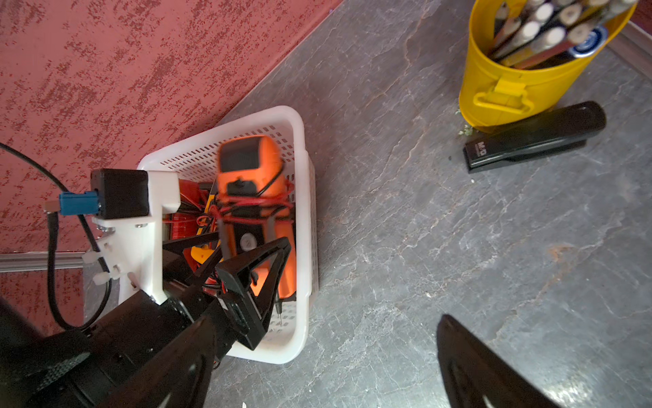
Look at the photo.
Distance of the basket at (299, 141) from the gripper fingertips? [mm]
197 mm

Where does the orange multimeter at (252, 176) sit relative to the end effector, in its frame, along all three axes? [mm]
left by 75 mm; up by 1 mm; forward by 162 mm

Is the leads at (253, 202) located on the left relative to the gripper in this image?
yes

I want to know how far the leads at (253, 202) is from the camera. [mm]
239 mm

